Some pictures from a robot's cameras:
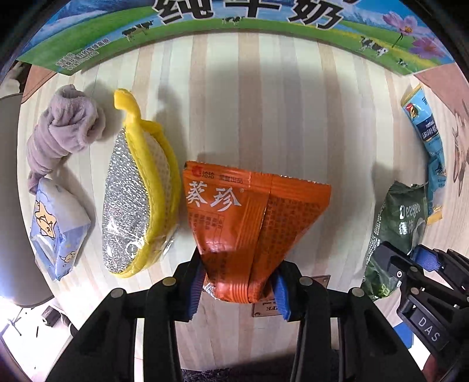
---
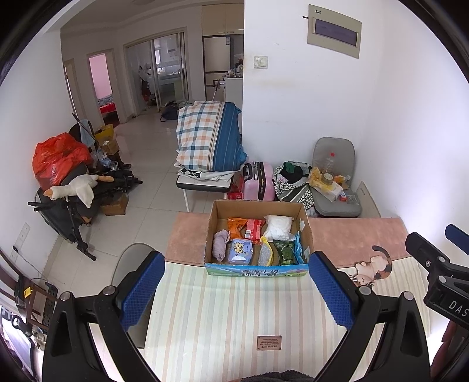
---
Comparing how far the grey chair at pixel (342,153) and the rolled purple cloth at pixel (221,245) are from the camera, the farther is the grey chair.
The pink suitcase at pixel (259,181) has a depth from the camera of 47.0in.
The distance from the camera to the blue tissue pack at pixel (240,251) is 22.4in.
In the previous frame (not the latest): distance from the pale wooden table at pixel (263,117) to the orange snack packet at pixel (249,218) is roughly 2.3in
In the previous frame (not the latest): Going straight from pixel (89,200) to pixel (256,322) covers 7.2in.
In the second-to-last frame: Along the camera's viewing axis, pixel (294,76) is 3.5in out.
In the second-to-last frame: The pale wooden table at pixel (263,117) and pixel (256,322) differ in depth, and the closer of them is the pale wooden table at pixel (263,117).
